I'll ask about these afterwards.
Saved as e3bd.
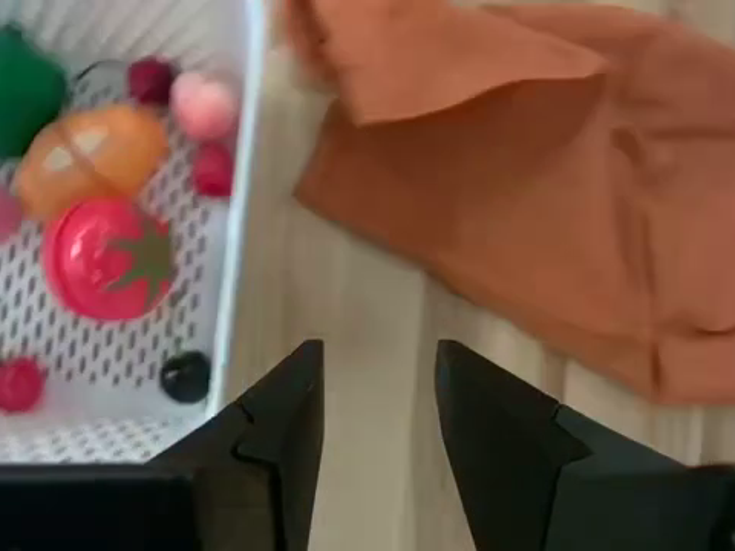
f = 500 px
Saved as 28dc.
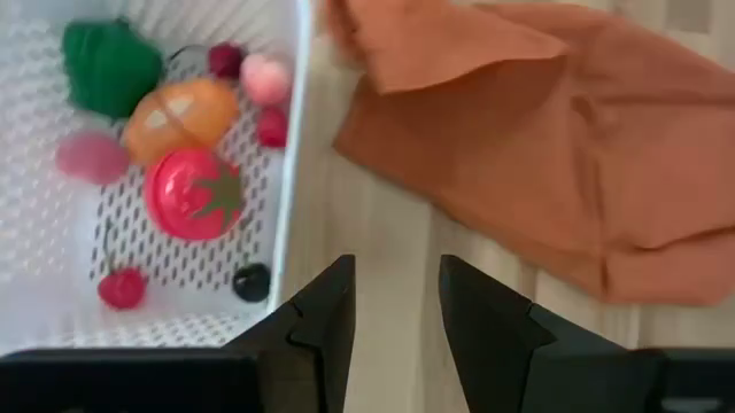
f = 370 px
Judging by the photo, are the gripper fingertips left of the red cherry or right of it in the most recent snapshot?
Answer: Right
